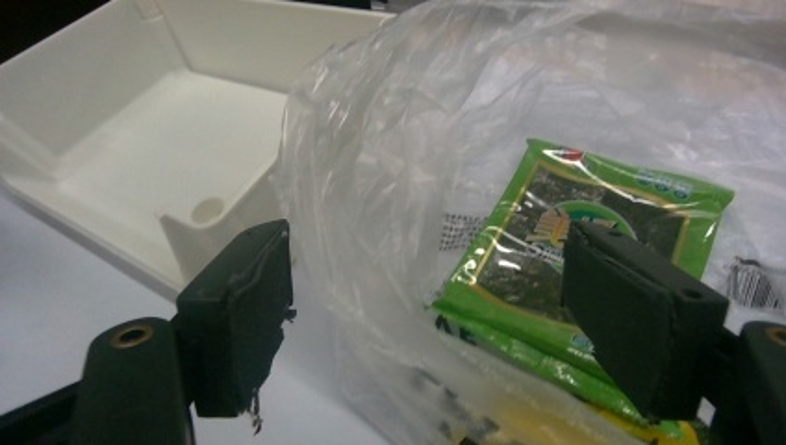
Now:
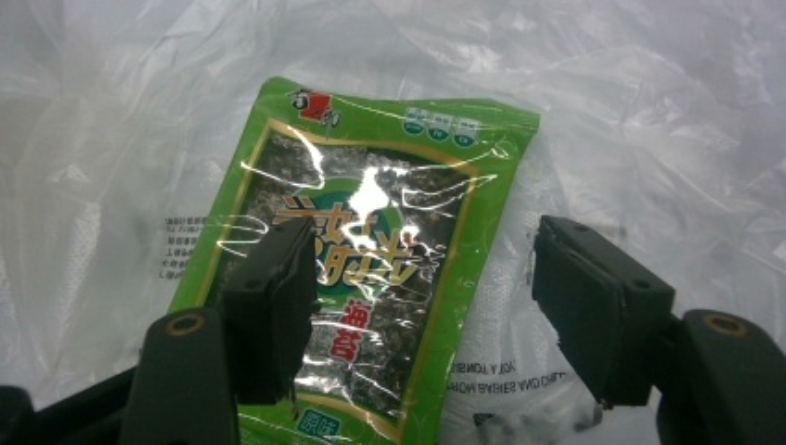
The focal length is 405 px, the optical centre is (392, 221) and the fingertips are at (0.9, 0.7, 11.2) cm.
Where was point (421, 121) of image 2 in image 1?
[649, 178]
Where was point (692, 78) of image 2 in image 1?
out of view
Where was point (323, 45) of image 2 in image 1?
[554, 126]
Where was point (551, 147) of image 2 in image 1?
[740, 215]
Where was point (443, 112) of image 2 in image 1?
[665, 175]
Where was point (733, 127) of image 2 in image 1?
out of view
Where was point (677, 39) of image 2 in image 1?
out of view
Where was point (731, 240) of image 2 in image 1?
out of view
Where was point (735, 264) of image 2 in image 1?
out of view
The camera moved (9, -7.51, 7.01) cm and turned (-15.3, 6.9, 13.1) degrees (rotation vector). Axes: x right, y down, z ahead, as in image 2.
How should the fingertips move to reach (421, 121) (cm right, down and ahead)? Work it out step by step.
Match in image 1: (649, 178)
Lens distortion: small
Without the rotation = (649, 178) rotated by (15.3, -6.9, -13.1) degrees = (575, 16)
Disparity in x = 575 - 421 = 154 px
Pixels from centre = 575 - 392 = 183 px
Depth = (focal length * move right - pixels from centre * move ahead) / disparity = (405 * 9 - 183 * 7.01) / 154 = (3645 - 1282.83) / 154 = 2362.17 / 154 = 15.3 cm
Right of the camera = (x - centre x) * depth / focal length = (421 - 392) * 15.3 / 405 = 1.1 cm
Down from the camera = (y - centre y) * depth / focal length = (121 - 221) * 15.3 / 405 = -3.8 cm
From the fingertips = (right, down, depth) - fingertips = (1.1, -3.8, 15.3) - (0.9, 0.7, 11.2) = (0.2, -4.5, 4.1) cm
If I closed now, would that point be between the fingertips? no
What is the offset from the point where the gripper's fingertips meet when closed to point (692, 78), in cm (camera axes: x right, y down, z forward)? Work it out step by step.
Match in image 1: out of view, so can't triangulate
Depth by eye ~ 13.6 cm
Right of the camera ~ 10.2 cm
Down from the camera ~ -4.9 cm
From the fingertips = (right, down, depth) - fingertips = (10.2, -4.9, 13.6) - (0.9, 0.7, 11.2) = (9.3, -5.6, 2.4) cm
If I closed now, would that point be between the fingertips? no
